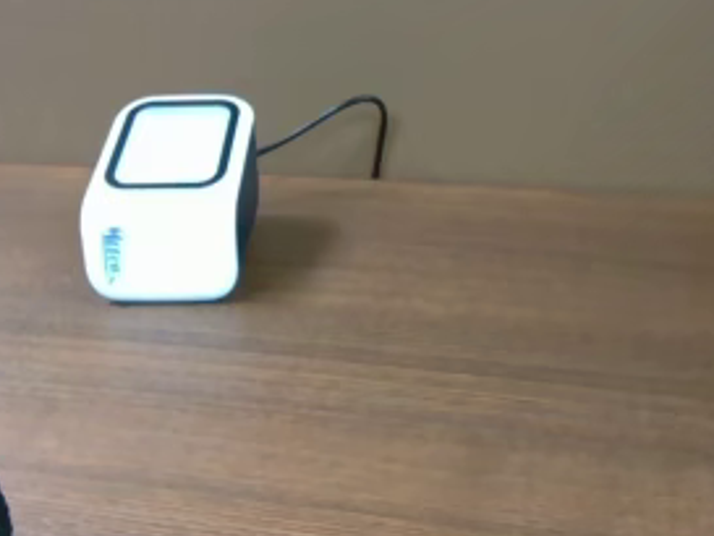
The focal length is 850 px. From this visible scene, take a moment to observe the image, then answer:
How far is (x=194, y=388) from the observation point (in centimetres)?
43.2

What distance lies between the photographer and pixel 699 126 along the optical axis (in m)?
0.573

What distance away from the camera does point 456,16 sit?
0.572 meters

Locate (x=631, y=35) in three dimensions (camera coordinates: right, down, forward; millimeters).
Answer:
(186, -157, 551)

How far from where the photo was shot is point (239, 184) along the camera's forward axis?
0.495 metres

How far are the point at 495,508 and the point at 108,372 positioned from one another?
0.214 metres

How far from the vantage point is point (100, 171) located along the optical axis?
50.9 centimetres

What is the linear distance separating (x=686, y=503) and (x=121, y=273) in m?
0.323

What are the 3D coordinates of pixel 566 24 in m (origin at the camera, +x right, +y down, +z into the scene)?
(0.143, -0.165, 0.558)

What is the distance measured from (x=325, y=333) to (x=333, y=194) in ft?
0.592

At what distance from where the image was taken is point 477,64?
58.6 cm

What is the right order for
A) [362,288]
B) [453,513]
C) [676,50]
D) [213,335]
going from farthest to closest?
[676,50] > [362,288] > [213,335] > [453,513]

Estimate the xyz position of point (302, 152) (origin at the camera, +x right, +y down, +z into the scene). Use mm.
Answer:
(-41, -89, 654)

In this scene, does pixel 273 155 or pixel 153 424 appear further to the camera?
pixel 273 155

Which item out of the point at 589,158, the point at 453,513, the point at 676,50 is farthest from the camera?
the point at 589,158

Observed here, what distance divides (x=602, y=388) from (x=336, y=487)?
140 millimetres

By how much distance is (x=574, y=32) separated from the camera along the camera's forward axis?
0.559 m

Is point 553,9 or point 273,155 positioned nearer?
point 553,9

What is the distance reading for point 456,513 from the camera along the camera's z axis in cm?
34.9

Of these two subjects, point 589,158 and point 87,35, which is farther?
point 87,35

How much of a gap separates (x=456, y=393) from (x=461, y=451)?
41 millimetres

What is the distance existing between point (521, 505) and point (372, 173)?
1.143ft

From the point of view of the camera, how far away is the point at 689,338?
0.444 meters
